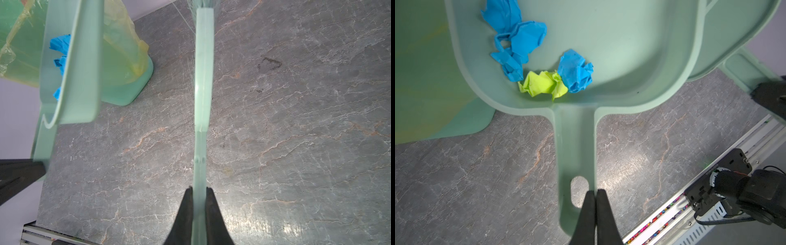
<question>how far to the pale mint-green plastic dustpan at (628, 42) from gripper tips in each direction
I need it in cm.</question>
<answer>2.7 centimeters to the right; 9.0 centimeters up; 5.4 centimeters forward</answer>
